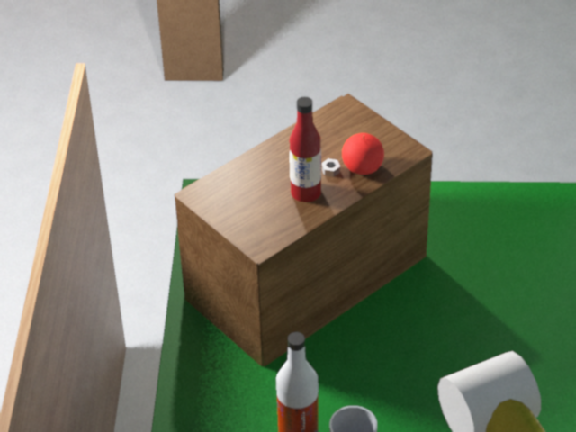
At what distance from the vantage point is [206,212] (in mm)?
2914

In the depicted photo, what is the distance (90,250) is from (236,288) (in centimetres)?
50.3

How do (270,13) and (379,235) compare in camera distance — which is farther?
(270,13)

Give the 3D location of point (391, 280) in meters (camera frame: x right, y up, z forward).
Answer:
(0.219, -0.137, 3.186)

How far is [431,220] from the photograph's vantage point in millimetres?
3313

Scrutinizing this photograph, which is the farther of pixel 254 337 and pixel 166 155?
pixel 166 155

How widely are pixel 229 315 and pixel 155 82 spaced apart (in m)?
1.754

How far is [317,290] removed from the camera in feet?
9.856

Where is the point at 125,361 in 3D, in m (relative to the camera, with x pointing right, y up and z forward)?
(-0.416, -0.372, 3.835)

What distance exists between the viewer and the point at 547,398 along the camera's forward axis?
2950 mm

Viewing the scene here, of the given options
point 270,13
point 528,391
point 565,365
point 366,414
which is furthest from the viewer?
point 270,13

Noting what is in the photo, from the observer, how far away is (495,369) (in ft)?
7.258

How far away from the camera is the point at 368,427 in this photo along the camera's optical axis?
9.300ft

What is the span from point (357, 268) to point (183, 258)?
1.174 ft

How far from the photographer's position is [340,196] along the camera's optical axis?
9.644ft

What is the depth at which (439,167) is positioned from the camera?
4336 mm

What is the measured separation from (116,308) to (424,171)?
3.307 feet
